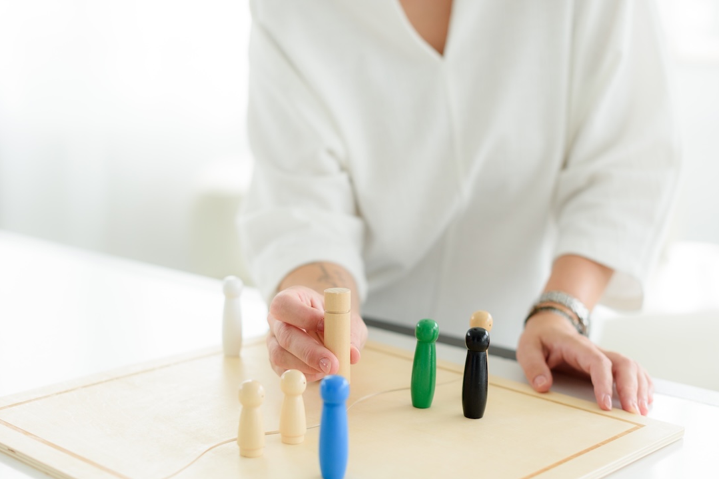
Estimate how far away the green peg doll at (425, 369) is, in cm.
111.4
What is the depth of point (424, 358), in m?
1.102
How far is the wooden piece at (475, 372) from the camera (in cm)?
108.7
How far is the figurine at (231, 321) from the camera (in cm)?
127.7
